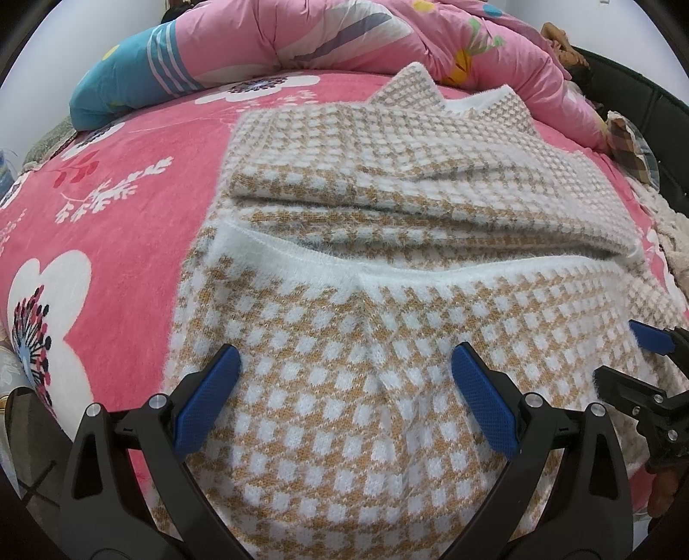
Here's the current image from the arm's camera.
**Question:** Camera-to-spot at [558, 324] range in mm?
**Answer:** The camera is separated from the spot at [558, 324] by 100 mm.

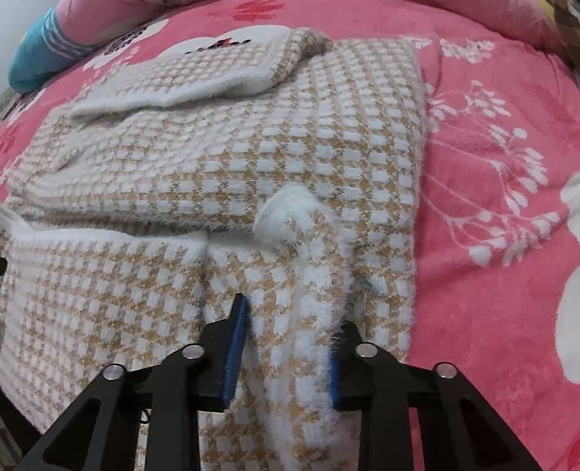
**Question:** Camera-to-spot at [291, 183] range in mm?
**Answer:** The camera is separated from the spot at [291, 183] by 124 mm.

